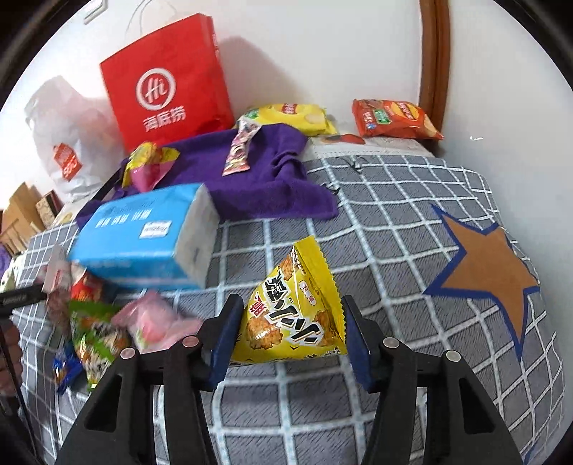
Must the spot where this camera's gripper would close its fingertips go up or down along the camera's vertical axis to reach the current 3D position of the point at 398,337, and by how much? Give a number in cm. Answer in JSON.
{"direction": "down", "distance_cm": 2.8}

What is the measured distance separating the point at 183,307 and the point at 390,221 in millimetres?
208

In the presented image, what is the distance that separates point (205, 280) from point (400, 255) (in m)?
0.170

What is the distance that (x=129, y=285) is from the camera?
0.542ft

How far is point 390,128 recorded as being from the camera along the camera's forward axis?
0.357 meters

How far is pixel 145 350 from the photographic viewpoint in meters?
0.105

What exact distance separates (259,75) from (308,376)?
496mm

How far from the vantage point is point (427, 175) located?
26.7cm

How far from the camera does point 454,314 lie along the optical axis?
0.431 ft

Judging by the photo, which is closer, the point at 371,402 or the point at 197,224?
the point at 371,402

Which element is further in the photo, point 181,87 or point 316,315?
point 181,87

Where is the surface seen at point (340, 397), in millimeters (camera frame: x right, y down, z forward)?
(30, 94, 108)

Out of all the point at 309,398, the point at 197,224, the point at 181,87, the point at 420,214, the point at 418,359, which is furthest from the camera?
the point at 181,87

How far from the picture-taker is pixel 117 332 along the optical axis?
0.118m

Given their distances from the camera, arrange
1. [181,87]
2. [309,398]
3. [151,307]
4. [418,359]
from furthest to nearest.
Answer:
[181,87]
[151,307]
[309,398]
[418,359]

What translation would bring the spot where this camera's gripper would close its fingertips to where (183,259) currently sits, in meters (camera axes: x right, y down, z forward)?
(-0.077, -0.025, 0.013)

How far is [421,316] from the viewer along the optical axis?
137 millimetres

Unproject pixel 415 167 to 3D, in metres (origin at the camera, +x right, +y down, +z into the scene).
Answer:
(0.185, -0.113, 0.277)

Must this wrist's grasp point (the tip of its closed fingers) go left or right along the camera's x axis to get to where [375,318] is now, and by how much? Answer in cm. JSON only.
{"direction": "right", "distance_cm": 5.9}

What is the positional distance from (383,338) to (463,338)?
0.106 m

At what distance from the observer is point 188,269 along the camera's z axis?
148 mm

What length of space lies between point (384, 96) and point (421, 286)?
1.511ft

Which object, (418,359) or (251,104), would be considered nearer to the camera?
(418,359)

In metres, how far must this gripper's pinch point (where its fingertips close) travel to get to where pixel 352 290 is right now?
0.055

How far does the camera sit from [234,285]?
0.568ft

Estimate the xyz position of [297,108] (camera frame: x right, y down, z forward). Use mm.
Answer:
(11, -259, 369)
